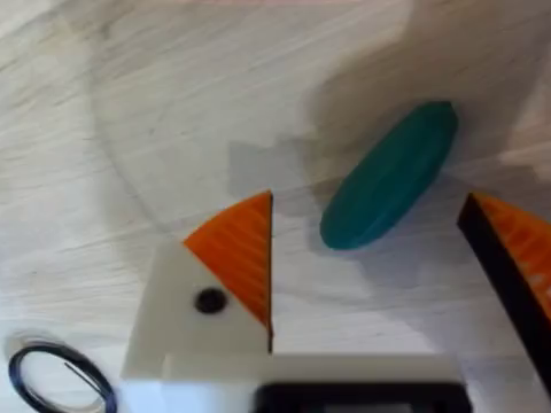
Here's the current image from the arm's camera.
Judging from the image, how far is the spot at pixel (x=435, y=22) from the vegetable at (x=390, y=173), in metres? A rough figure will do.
about 0.07 metres
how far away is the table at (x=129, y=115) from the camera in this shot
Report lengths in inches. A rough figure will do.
about 10 inches
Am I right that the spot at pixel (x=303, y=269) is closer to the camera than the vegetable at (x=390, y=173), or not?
no
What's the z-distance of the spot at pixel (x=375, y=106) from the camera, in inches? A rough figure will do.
about 8 inches
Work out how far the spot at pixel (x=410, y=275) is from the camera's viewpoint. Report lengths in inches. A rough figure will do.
about 9 inches
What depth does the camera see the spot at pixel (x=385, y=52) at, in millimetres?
about 202 millimetres
